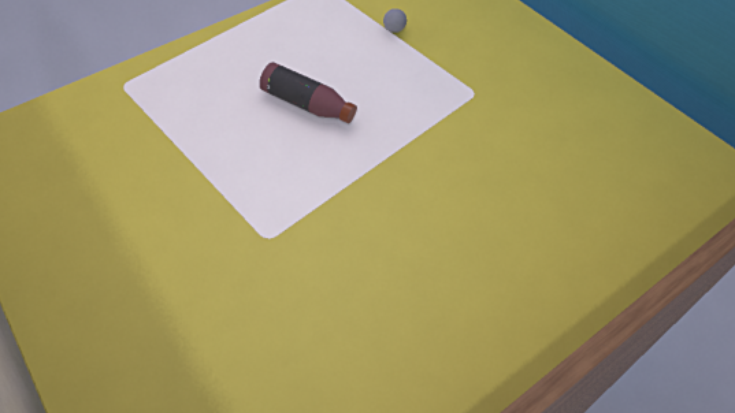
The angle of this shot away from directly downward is 35 degrees.
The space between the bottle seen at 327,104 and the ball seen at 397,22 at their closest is 7 in.
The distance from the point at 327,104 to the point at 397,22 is 9 in.
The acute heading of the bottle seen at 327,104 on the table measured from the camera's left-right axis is 29 degrees.
